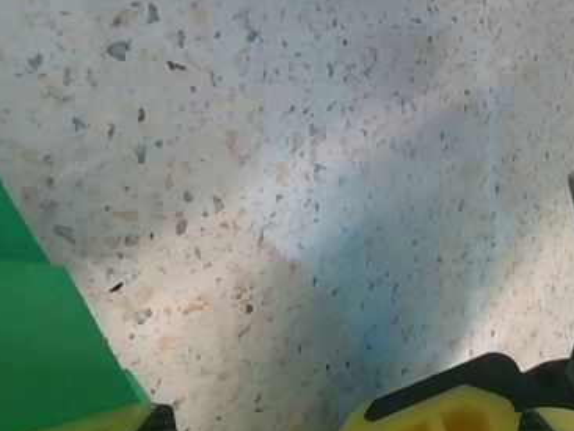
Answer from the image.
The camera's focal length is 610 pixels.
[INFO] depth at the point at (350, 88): 155 mm
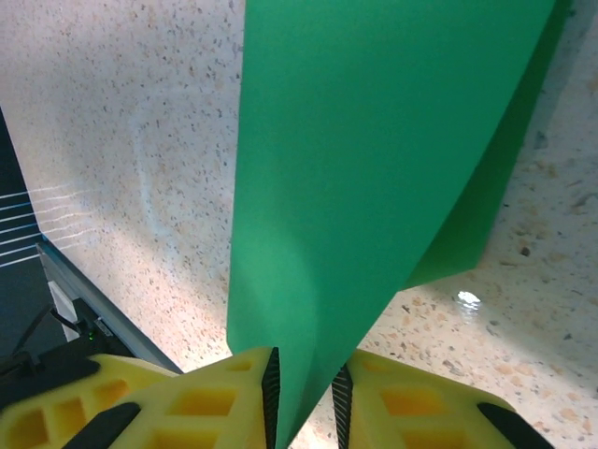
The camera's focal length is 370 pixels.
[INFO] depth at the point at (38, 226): 606 mm
